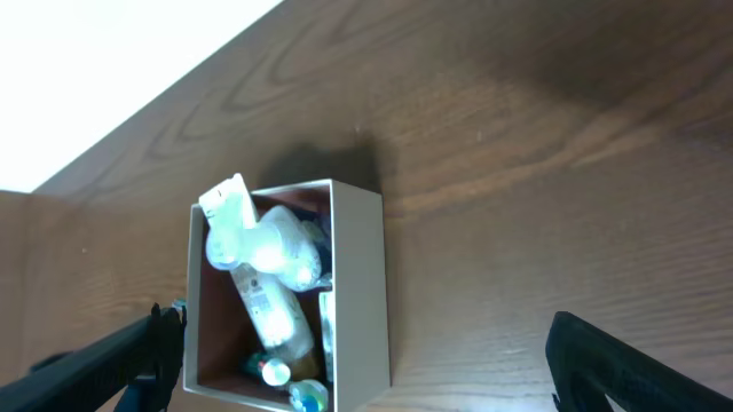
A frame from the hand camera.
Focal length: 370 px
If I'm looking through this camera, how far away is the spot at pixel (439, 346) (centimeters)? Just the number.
33.5

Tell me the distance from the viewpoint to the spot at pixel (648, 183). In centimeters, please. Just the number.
27.1

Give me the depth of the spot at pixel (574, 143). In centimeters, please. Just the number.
30.0

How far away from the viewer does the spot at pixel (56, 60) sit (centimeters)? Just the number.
55.2

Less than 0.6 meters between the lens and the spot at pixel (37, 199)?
no

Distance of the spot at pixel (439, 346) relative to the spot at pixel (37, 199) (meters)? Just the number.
0.991

